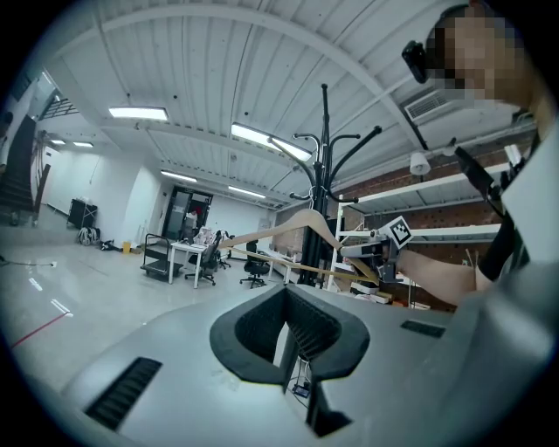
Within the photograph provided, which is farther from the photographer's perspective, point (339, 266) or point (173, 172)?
point (173, 172)

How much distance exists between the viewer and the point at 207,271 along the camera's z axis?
9.127 feet

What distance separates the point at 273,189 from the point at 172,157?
10.925ft

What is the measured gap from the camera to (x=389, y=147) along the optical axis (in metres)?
1.60

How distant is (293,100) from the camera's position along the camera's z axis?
4.316ft

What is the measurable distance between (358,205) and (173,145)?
4132 mm

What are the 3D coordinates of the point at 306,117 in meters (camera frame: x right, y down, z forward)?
(0.345, -1.463, 1.540)

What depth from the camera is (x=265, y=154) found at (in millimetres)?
2405

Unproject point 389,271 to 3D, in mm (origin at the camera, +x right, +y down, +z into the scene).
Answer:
(274, 127, 266)

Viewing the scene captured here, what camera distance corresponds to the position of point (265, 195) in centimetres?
425.9

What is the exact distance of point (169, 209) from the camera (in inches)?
178.53

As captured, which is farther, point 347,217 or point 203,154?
point 203,154

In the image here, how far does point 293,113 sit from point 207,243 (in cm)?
320.6

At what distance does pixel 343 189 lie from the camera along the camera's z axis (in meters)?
2.70

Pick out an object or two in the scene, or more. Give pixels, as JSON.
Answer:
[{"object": "hanger", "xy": [297, 226]}]

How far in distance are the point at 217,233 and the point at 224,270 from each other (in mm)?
1682

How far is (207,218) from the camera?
4968 millimetres

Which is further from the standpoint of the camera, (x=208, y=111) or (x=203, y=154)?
(x=203, y=154)
